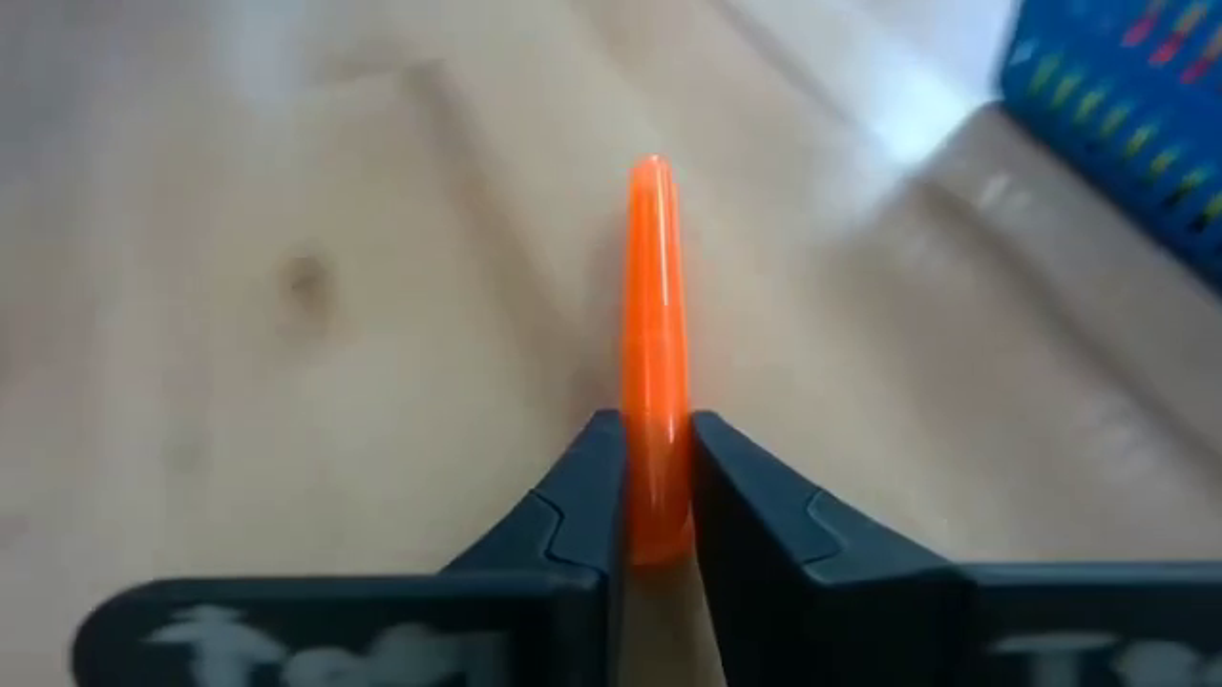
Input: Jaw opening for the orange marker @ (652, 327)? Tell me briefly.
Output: I'd say 1.3 centimeters.
